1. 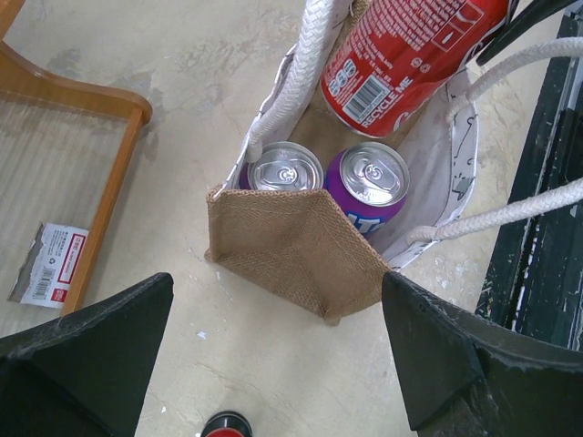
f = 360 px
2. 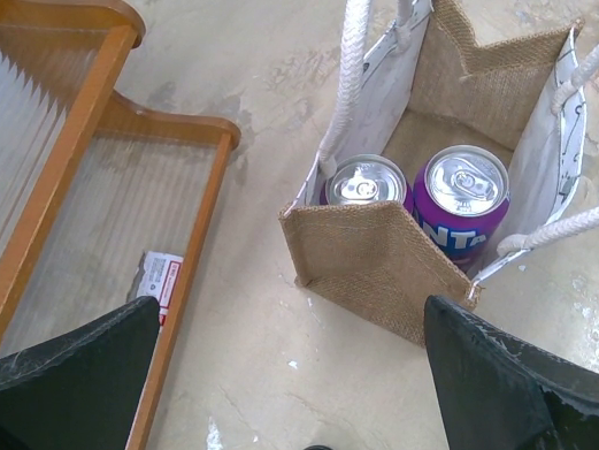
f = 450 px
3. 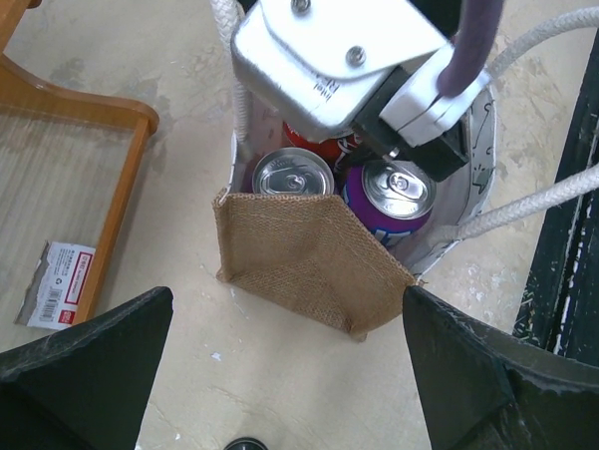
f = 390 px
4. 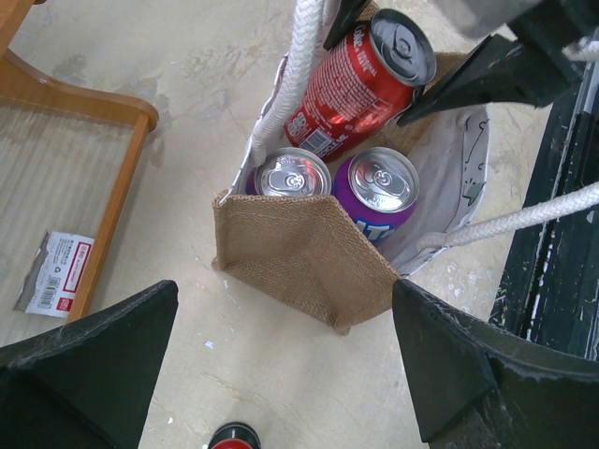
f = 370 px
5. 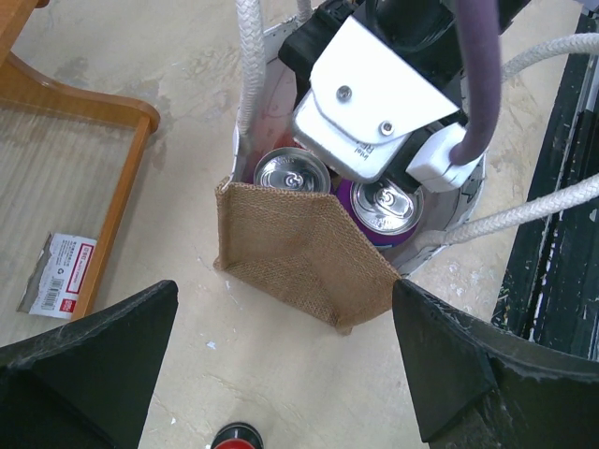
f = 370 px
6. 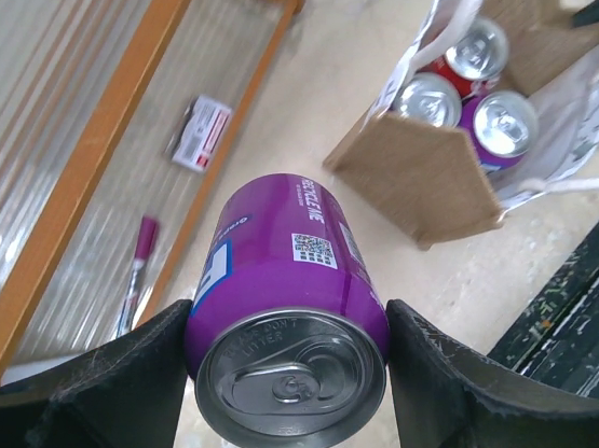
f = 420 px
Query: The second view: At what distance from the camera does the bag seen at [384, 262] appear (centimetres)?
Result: 31.8 centimeters
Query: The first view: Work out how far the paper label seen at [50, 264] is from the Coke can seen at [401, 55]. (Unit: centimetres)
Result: 30.8 centimeters
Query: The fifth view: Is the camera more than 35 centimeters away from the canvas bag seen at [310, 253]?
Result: no
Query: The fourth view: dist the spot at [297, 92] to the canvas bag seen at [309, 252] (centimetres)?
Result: 13.3 centimeters
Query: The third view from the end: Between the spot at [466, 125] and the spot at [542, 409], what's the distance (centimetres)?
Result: 24.7 centimeters
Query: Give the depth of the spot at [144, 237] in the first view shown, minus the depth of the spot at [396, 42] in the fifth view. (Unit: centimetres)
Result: 15.2 centimeters
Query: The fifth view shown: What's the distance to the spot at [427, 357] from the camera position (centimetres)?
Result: 10.9 centimeters
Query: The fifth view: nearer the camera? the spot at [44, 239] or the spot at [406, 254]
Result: the spot at [406, 254]
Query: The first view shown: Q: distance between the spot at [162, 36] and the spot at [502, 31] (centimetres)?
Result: 38.3 centimeters
